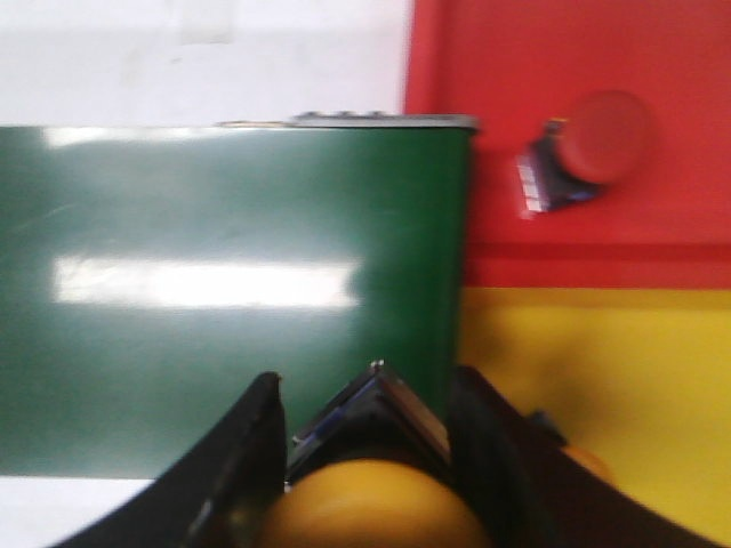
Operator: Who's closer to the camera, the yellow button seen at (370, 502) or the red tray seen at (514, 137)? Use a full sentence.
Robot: In this photo, of the yellow button seen at (370, 502) and the red tray seen at (514, 137), the one closer to the camera is the yellow button.
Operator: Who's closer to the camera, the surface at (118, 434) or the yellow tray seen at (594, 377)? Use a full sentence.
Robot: In this photo, of the surface at (118, 434) and the yellow tray seen at (594, 377), the one closer to the camera is the surface at (118, 434).
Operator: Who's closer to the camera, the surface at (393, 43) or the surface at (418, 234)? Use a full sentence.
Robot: In this photo, of the surface at (393, 43) and the surface at (418, 234), the one closer to the camera is the surface at (418, 234).
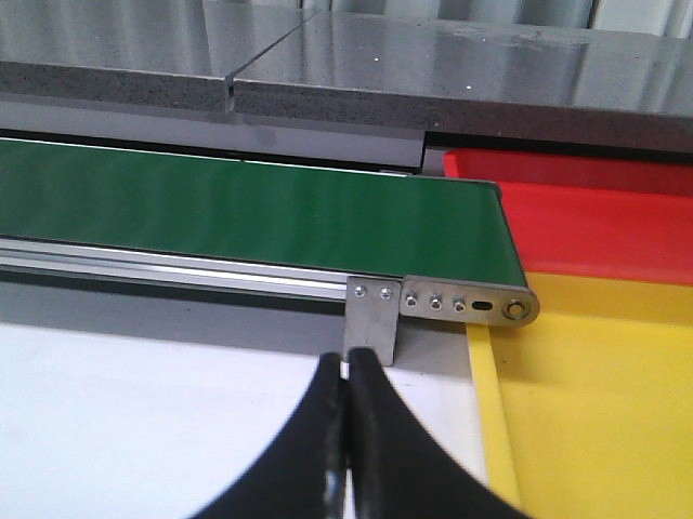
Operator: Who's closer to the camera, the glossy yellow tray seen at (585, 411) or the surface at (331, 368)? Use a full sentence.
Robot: In this photo, of the glossy yellow tray seen at (585, 411) and the surface at (331, 368), the one closer to the camera is the surface at (331, 368).
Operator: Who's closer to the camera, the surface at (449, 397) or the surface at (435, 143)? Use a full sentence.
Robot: In this photo, of the surface at (449, 397) and the surface at (435, 143), the one closer to the camera is the surface at (449, 397).
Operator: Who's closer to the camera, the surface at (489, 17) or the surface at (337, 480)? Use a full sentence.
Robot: In this photo, of the surface at (489, 17) and the surface at (337, 480), the one closer to the camera is the surface at (337, 480).
